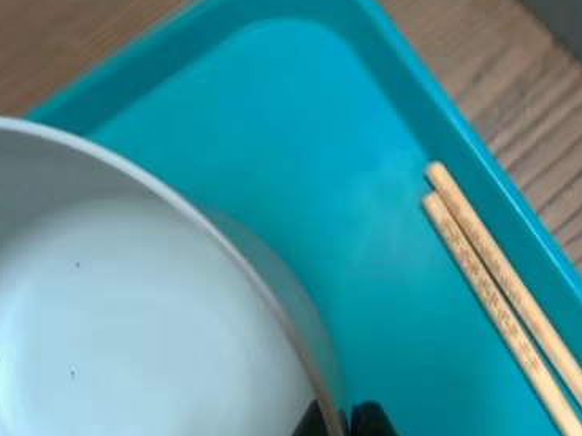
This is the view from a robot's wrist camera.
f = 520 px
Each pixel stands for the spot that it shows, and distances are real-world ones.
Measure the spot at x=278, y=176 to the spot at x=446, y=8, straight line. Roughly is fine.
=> Looks like 10cm.
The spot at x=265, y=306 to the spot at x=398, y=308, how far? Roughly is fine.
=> About 8cm, straight-line.
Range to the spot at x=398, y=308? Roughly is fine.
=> That's 19cm.
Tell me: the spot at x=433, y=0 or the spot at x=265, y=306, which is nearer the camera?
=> The closer one is the spot at x=265, y=306.
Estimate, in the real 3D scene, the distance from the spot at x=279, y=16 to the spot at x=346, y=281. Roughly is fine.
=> They're about 11cm apart.
